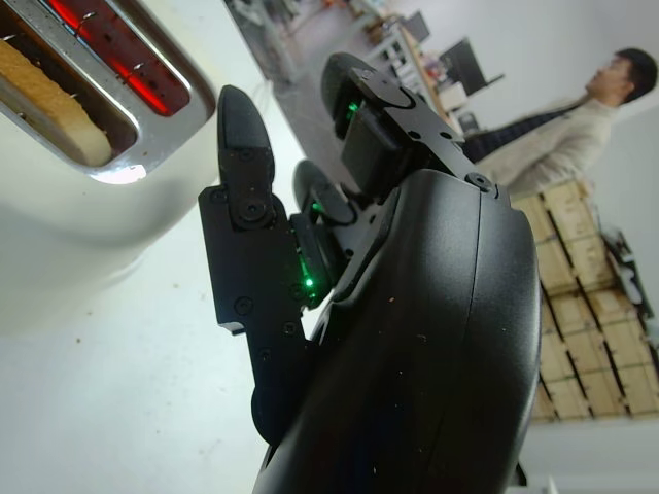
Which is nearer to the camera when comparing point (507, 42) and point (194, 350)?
point (194, 350)

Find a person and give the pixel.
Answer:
(591,98)

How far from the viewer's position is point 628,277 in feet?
7.418

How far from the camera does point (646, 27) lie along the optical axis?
87.54 inches

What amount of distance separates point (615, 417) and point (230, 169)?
11.781 ft

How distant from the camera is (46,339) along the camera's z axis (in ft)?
0.632

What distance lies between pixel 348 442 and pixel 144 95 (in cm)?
17.0

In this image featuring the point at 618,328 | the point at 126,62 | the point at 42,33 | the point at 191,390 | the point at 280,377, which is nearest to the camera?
the point at 280,377

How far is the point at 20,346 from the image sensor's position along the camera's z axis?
0.594ft

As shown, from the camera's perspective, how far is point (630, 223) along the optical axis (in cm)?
239.6

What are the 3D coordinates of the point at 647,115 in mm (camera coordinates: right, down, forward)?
(2510, -961, 2264)

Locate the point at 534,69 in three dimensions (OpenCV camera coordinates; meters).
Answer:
(1.821, -1.450, 2.573)

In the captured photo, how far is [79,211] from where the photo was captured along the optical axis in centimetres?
9.6

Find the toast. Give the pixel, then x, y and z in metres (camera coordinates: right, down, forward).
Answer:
(41, 98), at (-0.088, -0.046, 0.096)

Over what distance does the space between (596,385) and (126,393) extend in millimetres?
3373

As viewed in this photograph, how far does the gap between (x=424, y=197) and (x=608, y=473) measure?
12.544 ft

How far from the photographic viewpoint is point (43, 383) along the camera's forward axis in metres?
0.184

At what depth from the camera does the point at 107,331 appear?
0.722ft

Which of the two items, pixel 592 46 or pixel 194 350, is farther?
pixel 592 46
